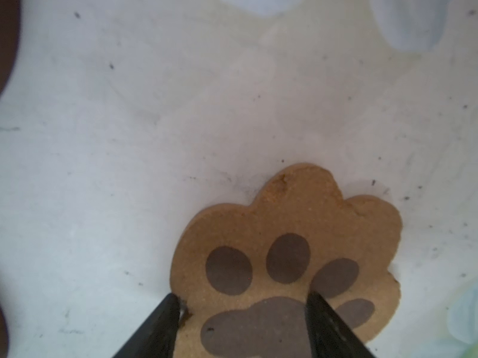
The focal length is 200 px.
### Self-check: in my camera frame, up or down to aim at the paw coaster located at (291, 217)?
Up.

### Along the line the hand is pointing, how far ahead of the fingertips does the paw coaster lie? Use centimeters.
0.7 cm.

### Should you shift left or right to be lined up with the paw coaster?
Right.

